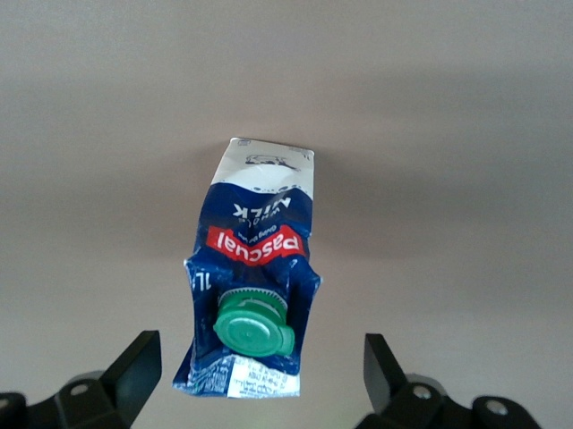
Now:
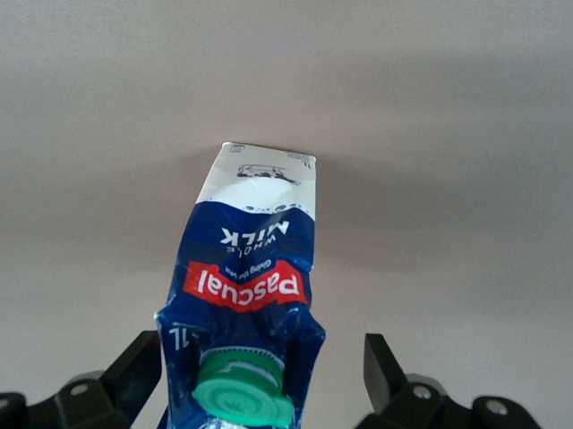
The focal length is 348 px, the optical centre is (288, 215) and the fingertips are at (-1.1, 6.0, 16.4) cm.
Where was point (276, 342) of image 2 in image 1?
[281, 286]
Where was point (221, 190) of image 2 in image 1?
[232, 174]
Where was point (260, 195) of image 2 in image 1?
[265, 178]
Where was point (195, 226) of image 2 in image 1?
[212, 201]
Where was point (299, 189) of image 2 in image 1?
[299, 174]
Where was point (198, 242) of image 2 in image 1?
[214, 213]
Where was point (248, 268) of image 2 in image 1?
[257, 234]
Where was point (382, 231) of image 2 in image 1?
[377, 221]
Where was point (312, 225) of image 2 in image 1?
[310, 204]
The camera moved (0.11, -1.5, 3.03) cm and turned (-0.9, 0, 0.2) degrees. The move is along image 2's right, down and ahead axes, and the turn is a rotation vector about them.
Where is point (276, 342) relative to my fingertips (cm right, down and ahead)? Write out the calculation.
In image 1: (281, 286)
Lens distortion: small
Corrected for the turn = (281, 286) rotated by (0.9, 0, -0.2) degrees = (281, 280)
Parallax in y = 280 − 342 = -62 px
Pixels from centre = 280 − 215 = 65 px
Depth = (focal length × move down − pixels from centre × move ahead) / parallax = (348 × (-1.5) − 65 × 3.03) / (-62) = (-522 − 196.95) / (-62) = -718.95 / (-62) = 11.6 cm
Right of the camera = (x − centre x) × depth / focal length = (276 − 288) × 11.6 / 348 = -0.4 cm
Down from the camera = (y − centre y) × depth / focal length = (342 − 215) × 11.6 / 348 = 4.2 cm
Offset = (right, down, depth) − fingertips = (-0.4, 4.2, 11.6) − (-1.1, 6.0, 16.4) = (0.7, -1.8, -4.8) cm
Would closing now pinch that exact spot? no
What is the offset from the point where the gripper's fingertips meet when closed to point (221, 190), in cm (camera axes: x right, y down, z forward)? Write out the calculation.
In image 1: (232, 174)
Lens distortion: small, but the parallax is too slight for a reliable depth
Depth by eye ≈ 19.0 cm
Right of the camera = (x − centre x) × depth / focal length = (221 − 288) × 19.0 / 348 = -3.7 cm
Down from the camera = (y − centre y) × depth / focal length = (190 − 215) × 19.0 / 348 = -1.4 cm
Offset = (right, down, depth) − fingertips = (-3.7, -1.4, 19.0) − (-1.1, 6.0, 16.4) = (-2.6, -7.4, 2.6) cm
Would closing now pinch that exact spot? no
